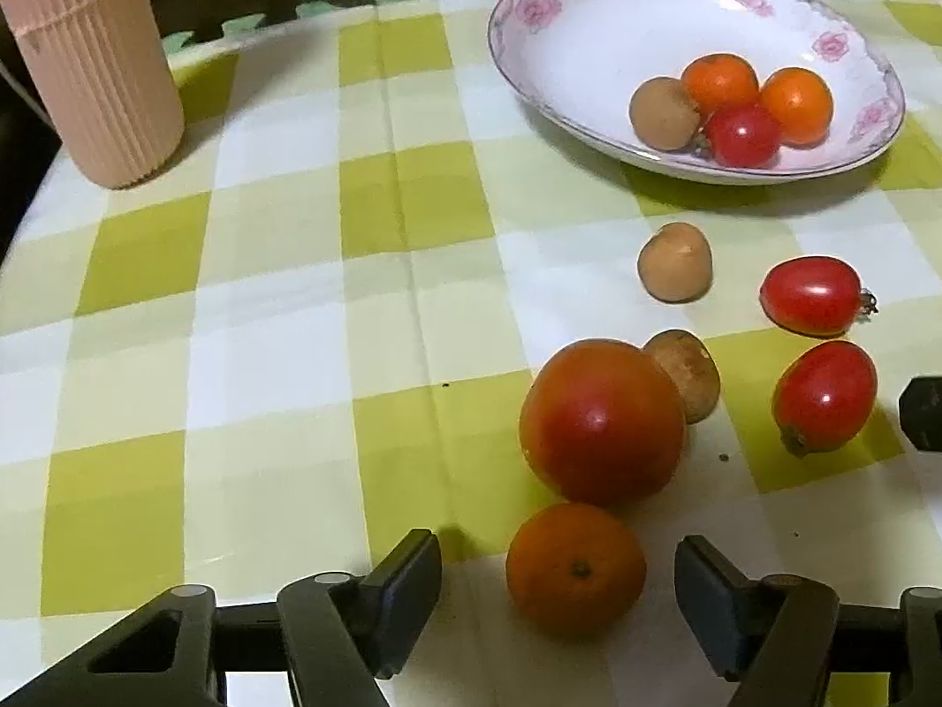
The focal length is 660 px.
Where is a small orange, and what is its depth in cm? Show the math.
Pixel: (575, 566)
Opposite edges: (517, 608), (629, 530)
Size in pixels = sqrt((629 - 517)**2 + (608 - 530)**2) = 136 px
Real size ~ 3.2 cm
Distance from the camera = focal length * real size / size in pixels = 660 * 3.2 / 136 = 15.5 cm
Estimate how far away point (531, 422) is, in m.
0.16
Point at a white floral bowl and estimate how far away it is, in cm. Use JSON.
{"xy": [581, 33], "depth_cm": 28.2}
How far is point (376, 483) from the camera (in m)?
0.18
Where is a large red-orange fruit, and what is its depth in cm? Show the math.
Pixel: (600, 415)
Opposite edges: (602, 339), (602, 505)
Size in pixels = 505 - 339 = 166 px
Real size ~ 4.1 cm
Distance from the camera = focal length * real size / size in pixels = 660 * 4.1 / 166 = 16.3 cm
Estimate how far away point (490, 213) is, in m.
0.23
